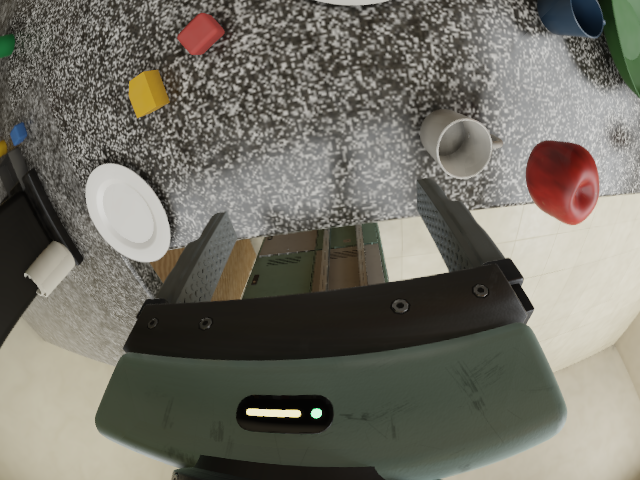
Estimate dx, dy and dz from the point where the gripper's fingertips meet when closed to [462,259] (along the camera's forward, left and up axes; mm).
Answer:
(-63, -52, -25)

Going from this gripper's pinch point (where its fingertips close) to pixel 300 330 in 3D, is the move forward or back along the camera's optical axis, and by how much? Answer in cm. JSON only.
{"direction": "back", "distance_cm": 9.3}

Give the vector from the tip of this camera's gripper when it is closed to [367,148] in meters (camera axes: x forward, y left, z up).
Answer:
(0.273, -0.079, 0.136)

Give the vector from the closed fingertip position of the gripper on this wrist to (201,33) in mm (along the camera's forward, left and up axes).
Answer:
(133, 176, 288)

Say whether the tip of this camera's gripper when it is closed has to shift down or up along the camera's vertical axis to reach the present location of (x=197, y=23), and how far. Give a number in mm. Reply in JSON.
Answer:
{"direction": "up", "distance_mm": 303}

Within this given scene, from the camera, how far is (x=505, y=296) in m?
0.052

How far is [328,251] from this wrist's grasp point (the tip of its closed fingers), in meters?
0.907

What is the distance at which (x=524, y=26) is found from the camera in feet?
0.822

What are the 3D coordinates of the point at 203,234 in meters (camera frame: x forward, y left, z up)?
(0.135, 0.063, 0.003)

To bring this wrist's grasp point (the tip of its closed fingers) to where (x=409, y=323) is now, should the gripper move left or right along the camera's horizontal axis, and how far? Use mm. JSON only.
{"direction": "right", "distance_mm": 19}

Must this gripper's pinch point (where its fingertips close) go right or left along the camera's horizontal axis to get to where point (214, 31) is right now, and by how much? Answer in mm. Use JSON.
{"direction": "left", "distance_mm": 155}

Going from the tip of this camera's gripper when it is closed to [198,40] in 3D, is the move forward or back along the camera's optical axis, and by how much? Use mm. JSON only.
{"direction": "forward", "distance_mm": 139}

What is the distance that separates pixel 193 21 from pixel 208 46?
52mm

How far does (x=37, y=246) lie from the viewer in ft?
1.602

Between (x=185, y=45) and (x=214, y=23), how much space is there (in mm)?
56

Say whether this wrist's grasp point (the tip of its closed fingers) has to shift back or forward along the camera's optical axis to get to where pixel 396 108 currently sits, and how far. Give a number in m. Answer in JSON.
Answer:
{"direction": "forward", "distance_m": 0.228}

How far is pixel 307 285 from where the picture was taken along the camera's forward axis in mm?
960

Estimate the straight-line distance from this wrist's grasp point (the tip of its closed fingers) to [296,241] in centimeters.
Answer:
106.0

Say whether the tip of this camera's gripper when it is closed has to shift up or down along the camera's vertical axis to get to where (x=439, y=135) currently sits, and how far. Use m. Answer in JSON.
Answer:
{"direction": "up", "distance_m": 0.122}

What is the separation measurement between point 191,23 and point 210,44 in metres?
0.050
